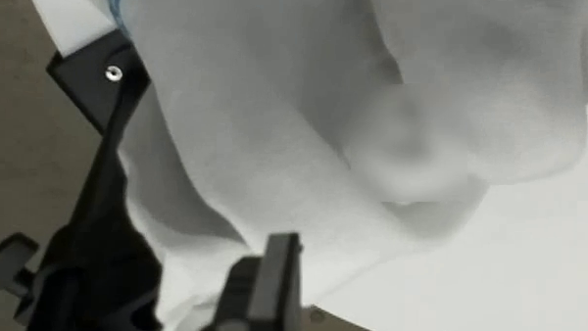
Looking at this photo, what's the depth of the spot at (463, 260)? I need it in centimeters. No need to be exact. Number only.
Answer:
57
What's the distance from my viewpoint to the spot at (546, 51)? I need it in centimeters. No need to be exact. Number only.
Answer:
18
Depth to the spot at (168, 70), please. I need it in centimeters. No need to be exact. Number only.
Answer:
24
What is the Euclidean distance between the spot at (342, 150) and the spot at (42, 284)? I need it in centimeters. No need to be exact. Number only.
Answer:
15
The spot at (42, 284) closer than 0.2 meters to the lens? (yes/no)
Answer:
No.
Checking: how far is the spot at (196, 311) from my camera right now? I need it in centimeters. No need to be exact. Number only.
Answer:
21
